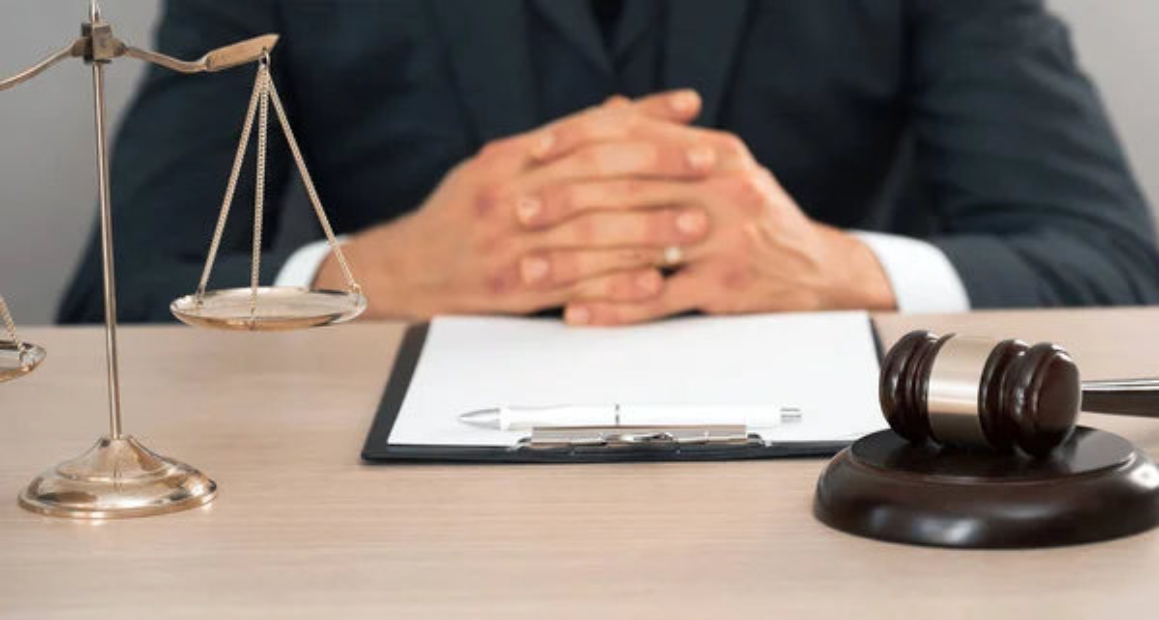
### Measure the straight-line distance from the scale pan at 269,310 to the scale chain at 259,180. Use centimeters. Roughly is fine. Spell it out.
five centimetres

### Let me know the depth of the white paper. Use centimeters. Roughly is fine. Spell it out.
one hundred twenty-three centimetres

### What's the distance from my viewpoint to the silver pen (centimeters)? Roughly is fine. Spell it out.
one hundred seven centimetres

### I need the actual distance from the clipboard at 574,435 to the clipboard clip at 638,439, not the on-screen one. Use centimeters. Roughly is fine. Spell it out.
three centimetres

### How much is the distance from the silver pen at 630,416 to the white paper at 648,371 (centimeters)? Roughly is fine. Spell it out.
sixteen centimetres

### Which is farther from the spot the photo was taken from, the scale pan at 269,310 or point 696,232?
point 696,232

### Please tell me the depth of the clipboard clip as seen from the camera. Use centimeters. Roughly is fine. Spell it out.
one hundred six centimetres

